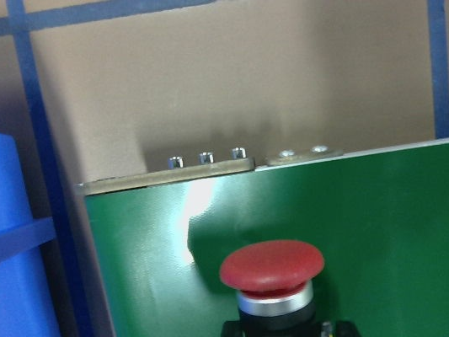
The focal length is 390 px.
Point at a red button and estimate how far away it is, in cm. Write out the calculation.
Position in the image: (275, 265)
Edges: (221, 267), (323, 267)
Apparent span = 323 - 221 = 102 px
True span ~ 4.0 cm
Depth = focal length * true span / apparent span = 390 * 4.0 / 102 = 15.3 cm
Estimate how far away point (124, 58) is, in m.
0.23
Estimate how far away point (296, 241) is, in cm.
16.6
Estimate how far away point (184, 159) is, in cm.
23.8
